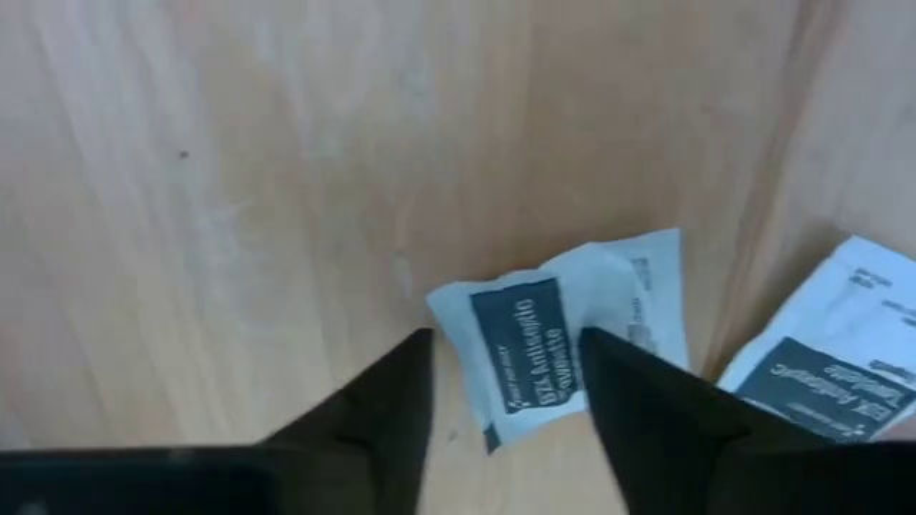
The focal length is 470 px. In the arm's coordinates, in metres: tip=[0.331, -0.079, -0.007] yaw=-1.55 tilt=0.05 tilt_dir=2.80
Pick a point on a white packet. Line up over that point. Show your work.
White packet: at (513, 319)
Spot straight below the gripper: (504, 342)
Error right in the picture ≈ 0.001 m
Error up in the picture ≈ 0.009 m
Picture right, in the arm's axes = (cos(yaw), sin(yaw)) = (cos(-1.55), sin(-1.55)) = (0.021, -1.000)
Picture up, in the arm's axes = (-sin(yaw), cos(yaw)) = (1.000, 0.021)
Move = error right * picture right + error up * picture up = 0.001 * (0.021, -1.000) + 0.009 * (1.000, 0.021) = (0.009, -0.001) m
Target = tip + move = (0.331, -0.079) + (0.009, -0.001) = (0.340, -0.080) m
Distance to move = sqrt(0.009^2 + (-0.001)^2) = 0.009 m
Already lined up (within 0.02 m)? 0.009 < 0.02, so yes
